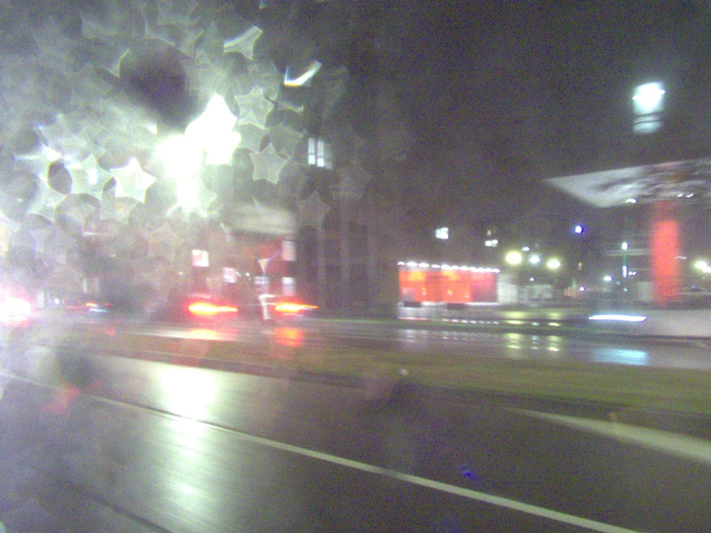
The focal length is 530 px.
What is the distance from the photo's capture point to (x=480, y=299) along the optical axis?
3019cm

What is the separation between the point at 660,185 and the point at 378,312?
17.9 m

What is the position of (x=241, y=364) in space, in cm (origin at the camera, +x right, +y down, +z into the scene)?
(-209, 173, 951)

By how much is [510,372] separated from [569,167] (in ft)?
72.3

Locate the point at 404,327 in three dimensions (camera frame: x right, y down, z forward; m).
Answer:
(2.10, 2.61, 23.55)

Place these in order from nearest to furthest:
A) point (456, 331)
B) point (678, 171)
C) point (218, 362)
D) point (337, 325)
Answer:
point (218, 362) → point (678, 171) → point (456, 331) → point (337, 325)

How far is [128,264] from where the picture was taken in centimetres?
5133

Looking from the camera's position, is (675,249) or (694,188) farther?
(675,249)

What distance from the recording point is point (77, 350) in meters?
12.8

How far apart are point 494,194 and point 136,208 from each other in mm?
38035

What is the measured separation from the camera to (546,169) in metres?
28.5

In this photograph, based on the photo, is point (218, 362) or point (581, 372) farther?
point (218, 362)

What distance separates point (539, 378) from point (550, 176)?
893 inches

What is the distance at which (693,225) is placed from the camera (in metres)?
20.0

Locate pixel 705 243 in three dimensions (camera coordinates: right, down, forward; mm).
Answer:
(11530, -708, 18868)

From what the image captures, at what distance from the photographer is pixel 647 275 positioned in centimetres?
3682

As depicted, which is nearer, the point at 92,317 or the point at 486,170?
the point at 486,170

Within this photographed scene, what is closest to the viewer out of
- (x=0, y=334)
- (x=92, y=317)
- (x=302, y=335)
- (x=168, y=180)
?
(x=302, y=335)

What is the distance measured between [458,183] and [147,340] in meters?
14.9

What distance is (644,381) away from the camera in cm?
772

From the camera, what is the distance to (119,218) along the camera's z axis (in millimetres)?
42638

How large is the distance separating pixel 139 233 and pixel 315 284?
20.1 m

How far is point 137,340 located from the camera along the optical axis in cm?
1429
